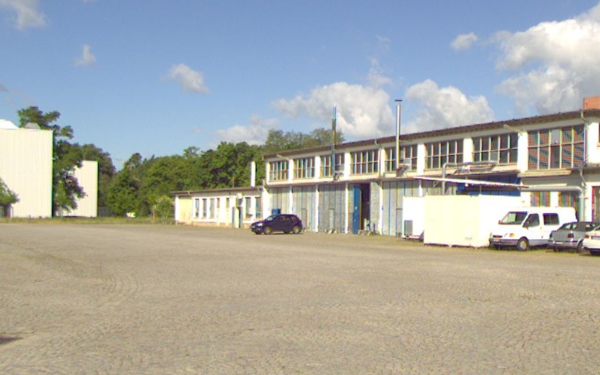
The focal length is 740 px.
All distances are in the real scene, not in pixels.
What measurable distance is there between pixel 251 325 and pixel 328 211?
180 ft

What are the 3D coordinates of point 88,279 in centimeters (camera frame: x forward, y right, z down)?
(1771, -500, 211)

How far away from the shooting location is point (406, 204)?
4744 cm

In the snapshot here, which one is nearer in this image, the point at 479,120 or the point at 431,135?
the point at 479,120

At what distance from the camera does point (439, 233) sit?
40163mm

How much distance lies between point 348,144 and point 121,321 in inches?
2049

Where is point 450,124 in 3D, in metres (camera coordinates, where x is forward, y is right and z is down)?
(50.11, 10.26, -4.09)

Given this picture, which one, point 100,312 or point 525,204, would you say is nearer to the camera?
point 100,312

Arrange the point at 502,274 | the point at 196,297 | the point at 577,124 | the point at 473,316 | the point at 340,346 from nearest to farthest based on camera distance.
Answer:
the point at 340,346
the point at 473,316
the point at 196,297
the point at 502,274
the point at 577,124

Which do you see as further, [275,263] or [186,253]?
[186,253]

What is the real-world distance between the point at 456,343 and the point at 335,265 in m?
12.3

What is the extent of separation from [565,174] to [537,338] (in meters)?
34.9

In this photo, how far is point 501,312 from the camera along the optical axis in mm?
11888

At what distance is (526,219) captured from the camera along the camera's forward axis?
36.3 meters

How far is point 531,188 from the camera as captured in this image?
147 feet

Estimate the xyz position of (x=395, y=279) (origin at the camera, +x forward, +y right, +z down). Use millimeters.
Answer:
(16936, 2206, 2048)

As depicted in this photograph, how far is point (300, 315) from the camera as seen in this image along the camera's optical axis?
36.5 feet

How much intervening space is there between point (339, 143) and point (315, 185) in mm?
5492

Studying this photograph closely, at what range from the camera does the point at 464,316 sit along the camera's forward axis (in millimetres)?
11270

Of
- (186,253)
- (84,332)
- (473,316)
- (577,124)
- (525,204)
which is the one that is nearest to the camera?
(84,332)

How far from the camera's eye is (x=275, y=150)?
232 feet

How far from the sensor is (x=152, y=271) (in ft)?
64.6

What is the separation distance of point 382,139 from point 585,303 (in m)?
44.7
